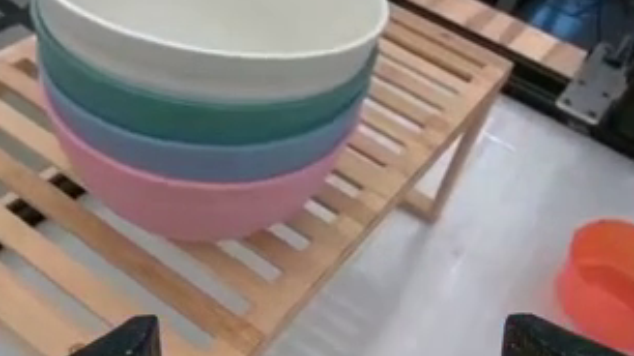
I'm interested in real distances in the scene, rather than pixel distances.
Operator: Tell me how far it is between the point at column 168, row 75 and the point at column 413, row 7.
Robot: 29.2 in.
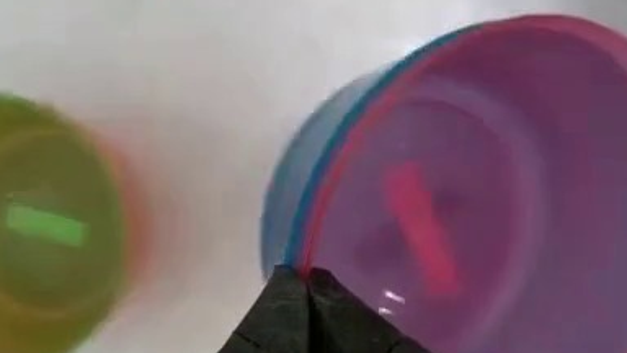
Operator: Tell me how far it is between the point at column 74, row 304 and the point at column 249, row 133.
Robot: 4.9 in.
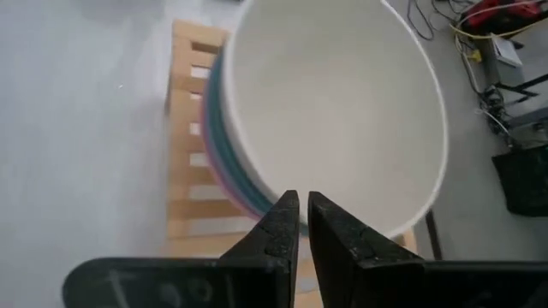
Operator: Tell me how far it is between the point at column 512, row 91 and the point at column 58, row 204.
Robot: 141.3 in.
